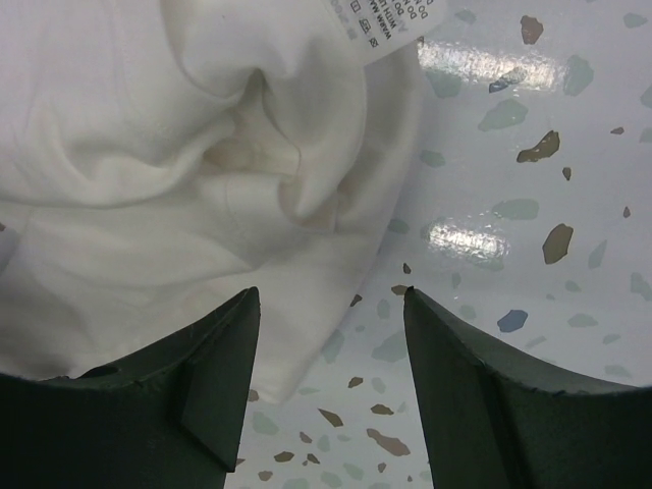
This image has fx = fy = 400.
Input: What is the remaining forward travel for the fingers to reach the white cloth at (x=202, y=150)?
Output: 0.035 metres
Input: L/R offset to the little white tag at (x=379, y=25) from the tips?
Output: right: 0.013 metres
Input: How far does the TCP still need to travel forward to reach the level of the little white tag at (x=379, y=25)?
Output: 0.031 metres
Input: In this picture, the white cloth is left of the gripper or right?
Output: left
